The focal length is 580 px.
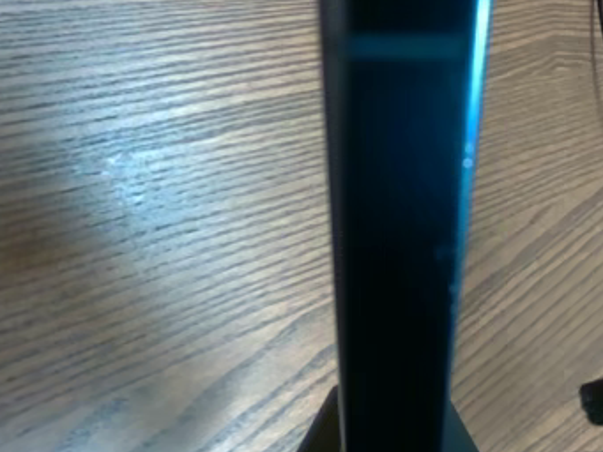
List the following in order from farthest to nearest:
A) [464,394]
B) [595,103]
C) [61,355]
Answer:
[595,103] > [464,394] > [61,355]

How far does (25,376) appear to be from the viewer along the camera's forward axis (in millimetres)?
204

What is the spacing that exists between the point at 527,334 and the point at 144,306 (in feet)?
0.710

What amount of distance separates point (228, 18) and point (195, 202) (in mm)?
77

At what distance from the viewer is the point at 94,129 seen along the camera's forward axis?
0.215 metres

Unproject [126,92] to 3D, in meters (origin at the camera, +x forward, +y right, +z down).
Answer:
(0.220, -0.062, -0.049)

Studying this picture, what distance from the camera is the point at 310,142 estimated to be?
256 mm

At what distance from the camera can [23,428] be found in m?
0.203

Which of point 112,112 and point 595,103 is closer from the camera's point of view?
point 112,112

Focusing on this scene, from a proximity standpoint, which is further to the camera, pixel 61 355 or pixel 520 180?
pixel 520 180

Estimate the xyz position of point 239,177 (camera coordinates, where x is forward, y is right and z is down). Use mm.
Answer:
(240, -24, -20)

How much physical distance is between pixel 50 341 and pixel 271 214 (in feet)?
0.300

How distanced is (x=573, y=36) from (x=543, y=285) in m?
0.167

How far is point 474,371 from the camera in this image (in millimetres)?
300

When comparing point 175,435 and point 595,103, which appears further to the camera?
point 595,103

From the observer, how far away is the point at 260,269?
0.799 ft

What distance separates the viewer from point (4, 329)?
0.201 m

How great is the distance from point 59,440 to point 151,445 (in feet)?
0.100

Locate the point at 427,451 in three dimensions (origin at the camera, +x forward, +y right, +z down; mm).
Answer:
(61, 14, 24)

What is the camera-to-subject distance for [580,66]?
0.356 metres

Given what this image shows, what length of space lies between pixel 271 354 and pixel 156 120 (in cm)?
10.3

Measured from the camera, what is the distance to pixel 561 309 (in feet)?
1.108

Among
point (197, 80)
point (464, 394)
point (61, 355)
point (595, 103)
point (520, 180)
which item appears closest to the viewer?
point (61, 355)
